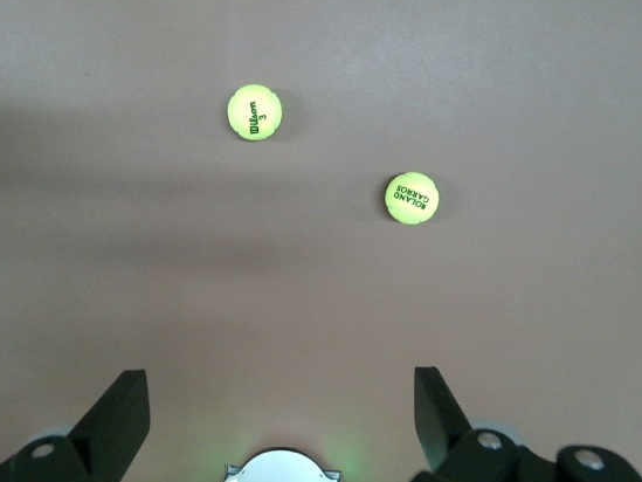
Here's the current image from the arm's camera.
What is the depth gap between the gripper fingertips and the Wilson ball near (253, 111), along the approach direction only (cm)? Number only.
40.5
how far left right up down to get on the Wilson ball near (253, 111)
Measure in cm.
5.6 to the left, 13.5 up
